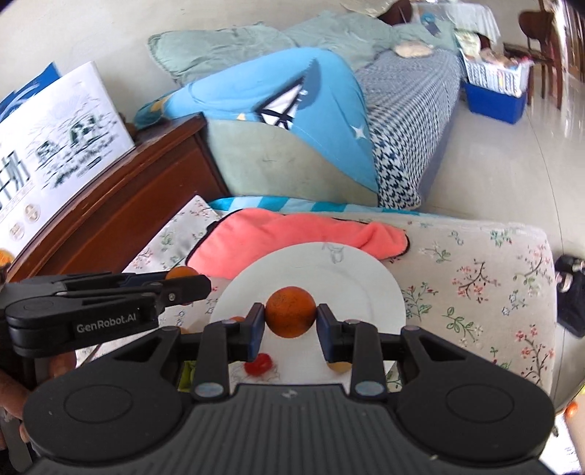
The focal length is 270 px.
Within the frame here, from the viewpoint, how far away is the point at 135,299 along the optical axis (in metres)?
0.12

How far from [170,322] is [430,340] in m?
0.33

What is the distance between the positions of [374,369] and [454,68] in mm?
1607

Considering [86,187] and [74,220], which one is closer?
[74,220]

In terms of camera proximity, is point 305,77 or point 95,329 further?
point 305,77

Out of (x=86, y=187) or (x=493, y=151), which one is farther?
(x=493, y=151)

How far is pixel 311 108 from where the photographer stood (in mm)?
329

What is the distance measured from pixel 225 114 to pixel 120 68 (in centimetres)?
52.5

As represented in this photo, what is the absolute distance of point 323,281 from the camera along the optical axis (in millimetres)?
298

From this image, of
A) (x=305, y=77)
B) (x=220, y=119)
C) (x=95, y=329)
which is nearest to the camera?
(x=95, y=329)

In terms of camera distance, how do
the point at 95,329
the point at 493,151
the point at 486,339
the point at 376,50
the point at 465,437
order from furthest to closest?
the point at 376,50, the point at 493,151, the point at 486,339, the point at 95,329, the point at 465,437

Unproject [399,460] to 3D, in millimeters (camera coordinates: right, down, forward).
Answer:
(20, 38, 34)

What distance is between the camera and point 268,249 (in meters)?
0.35

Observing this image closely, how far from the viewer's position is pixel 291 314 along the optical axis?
12.8 centimetres

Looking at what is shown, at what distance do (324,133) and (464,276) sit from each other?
25.2 cm

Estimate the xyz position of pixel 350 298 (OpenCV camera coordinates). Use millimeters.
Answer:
(63, 53, 272)

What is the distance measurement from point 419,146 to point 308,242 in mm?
467

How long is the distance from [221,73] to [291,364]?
443 millimetres

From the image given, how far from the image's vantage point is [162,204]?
0.45 m

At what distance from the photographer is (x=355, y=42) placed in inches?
39.50

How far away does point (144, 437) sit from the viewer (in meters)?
0.04

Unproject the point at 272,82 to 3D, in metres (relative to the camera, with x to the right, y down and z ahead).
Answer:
(-0.022, -0.227, 0.329)

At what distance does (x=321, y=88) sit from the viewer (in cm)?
30.3
